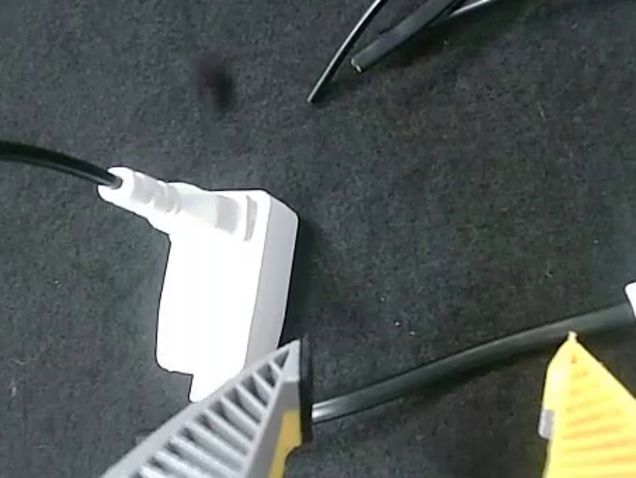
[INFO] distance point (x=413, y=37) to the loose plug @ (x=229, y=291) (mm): 84
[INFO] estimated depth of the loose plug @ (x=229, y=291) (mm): 161
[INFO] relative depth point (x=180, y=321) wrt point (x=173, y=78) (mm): -46
